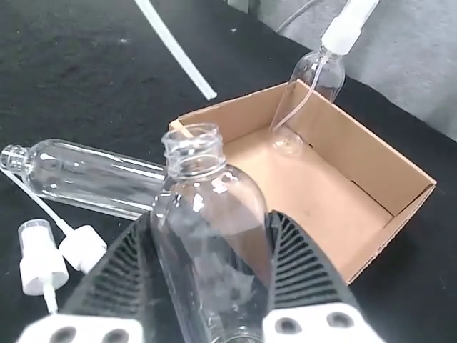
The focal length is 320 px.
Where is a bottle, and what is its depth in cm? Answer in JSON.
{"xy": [208, 214], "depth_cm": 11.2}
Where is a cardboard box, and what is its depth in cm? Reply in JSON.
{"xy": [351, 191], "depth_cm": 30.7}
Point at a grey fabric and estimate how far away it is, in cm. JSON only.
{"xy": [403, 53], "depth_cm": 42.4}
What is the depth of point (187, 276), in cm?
11.5
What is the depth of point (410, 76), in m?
0.428
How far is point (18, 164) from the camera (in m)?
0.216
